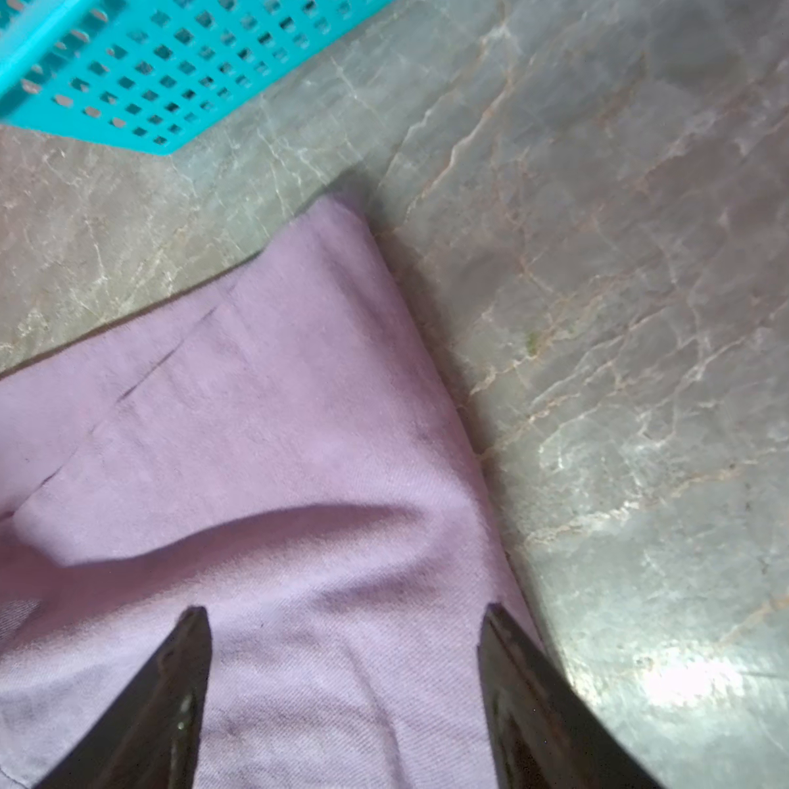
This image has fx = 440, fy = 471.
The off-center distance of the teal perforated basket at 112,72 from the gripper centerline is 0.09 m left.
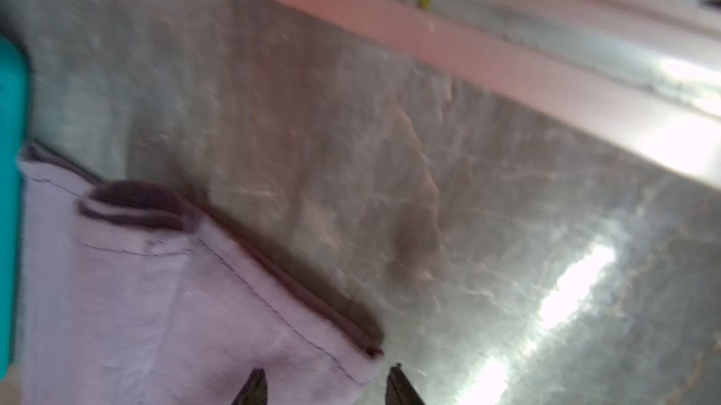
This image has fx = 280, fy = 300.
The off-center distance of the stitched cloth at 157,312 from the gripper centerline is 0.09 m left.
